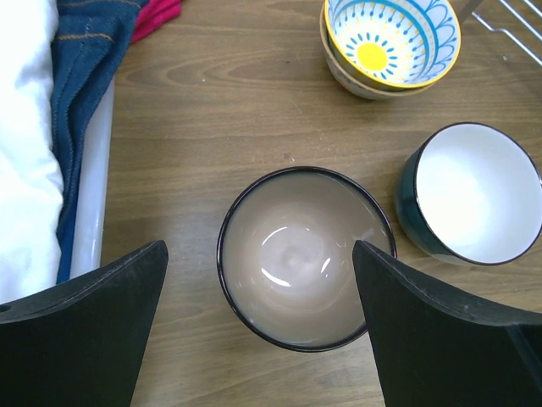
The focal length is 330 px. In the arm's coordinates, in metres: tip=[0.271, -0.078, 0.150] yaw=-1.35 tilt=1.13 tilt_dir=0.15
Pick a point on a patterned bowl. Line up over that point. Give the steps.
Patterned bowl: at (395, 46)
Going straight down, the gripper lands at: (243, 268)
Offset right in the image ≈ 0.143 m
Offset up in the image ≈ 0.212 m
Image right, in the arm's axes = (cos(yaw), sin(yaw)) = (cos(-1.35), sin(-1.35)) = (0.219, -0.976)
Image up, in the arm's axes = (-sin(yaw), cos(yaw)) = (0.976, 0.219)
Move = offset right × image right + offset up × image up = 0.143 × (0.219, -0.976) + 0.212 × (0.976, 0.219) = (0.238, -0.093) m
Goal = tip + move = (0.271, -0.078) + (0.238, -0.093) = (0.509, -0.171) m
Length of the move = √(0.238² + (-0.093)²) = 0.256 m
Lined up before moving (within 0.02 m)? 0.256 ≥ 0.02, so no
